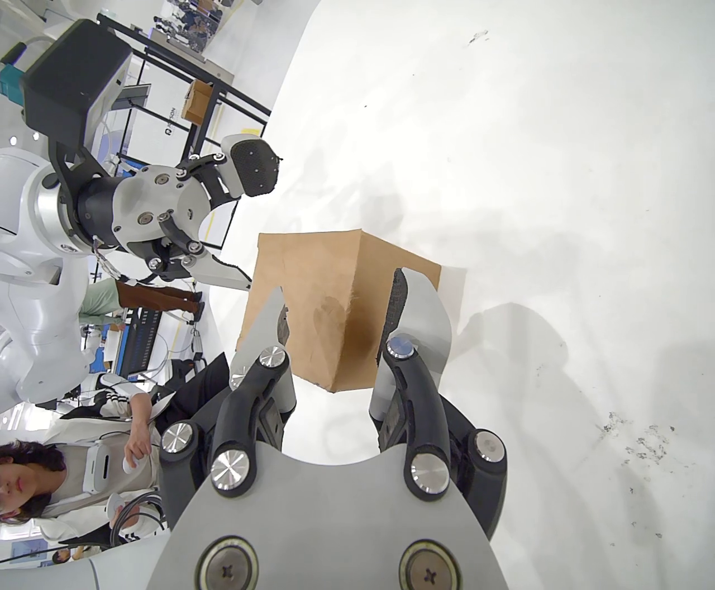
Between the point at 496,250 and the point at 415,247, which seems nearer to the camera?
the point at 496,250

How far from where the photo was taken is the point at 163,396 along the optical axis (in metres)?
1.026

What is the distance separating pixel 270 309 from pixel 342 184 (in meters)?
0.215

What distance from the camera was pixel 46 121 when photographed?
129mm

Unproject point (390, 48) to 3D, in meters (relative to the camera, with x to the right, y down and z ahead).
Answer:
(0.053, -0.244, 0.260)

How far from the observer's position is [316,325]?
5.37 inches

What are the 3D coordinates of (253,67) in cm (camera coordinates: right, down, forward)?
(-82.4, -212.7, 251.7)

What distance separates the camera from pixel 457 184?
0.182 m

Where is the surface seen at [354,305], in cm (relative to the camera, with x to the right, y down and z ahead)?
(0.6, 0.9, 12.5)

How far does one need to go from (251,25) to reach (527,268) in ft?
13.590

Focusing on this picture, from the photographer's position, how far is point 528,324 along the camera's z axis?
13.7cm

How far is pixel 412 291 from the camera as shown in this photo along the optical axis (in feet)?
0.297

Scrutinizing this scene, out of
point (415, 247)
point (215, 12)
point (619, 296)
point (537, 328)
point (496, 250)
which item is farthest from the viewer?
point (215, 12)

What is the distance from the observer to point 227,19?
3359 mm

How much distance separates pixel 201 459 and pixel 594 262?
17.5cm

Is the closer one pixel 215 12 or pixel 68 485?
pixel 68 485

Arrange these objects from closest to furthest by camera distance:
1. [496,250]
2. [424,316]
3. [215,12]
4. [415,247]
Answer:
[424,316] < [496,250] < [415,247] < [215,12]

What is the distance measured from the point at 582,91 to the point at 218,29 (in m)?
5.142

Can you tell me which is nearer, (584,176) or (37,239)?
(584,176)

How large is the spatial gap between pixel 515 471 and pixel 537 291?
9.3cm

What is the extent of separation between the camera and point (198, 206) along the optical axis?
0.737ft

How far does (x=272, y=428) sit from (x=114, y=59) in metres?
0.208

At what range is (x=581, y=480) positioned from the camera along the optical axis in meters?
0.108
